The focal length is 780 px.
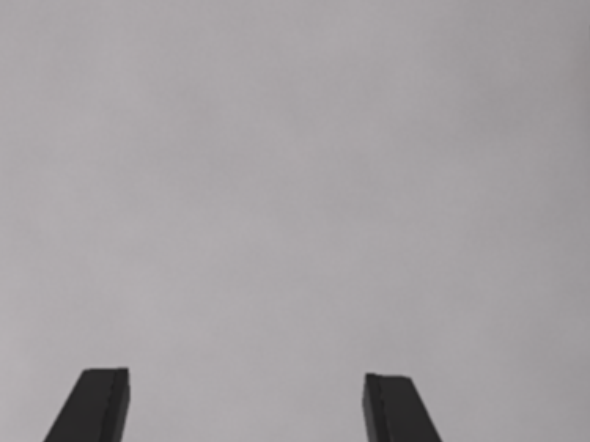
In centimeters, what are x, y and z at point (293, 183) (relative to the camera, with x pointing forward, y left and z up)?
(20.8, 0.1, 1.0)

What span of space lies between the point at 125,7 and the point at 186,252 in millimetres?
69

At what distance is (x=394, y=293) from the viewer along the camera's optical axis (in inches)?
8.50

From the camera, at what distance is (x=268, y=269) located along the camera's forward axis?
21.7cm

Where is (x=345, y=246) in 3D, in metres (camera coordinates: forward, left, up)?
(0.213, -0.014, -0.007)

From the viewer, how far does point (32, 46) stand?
0.202 meters

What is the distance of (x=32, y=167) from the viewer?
21.3 centimetres

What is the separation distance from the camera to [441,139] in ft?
0.660

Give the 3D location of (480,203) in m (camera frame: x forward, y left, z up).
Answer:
(0.206, -0.048, 0.005)

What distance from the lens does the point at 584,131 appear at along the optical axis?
0.648ft

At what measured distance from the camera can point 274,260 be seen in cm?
21.6

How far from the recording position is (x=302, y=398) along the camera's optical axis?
229mm

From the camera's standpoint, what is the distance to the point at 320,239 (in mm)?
213
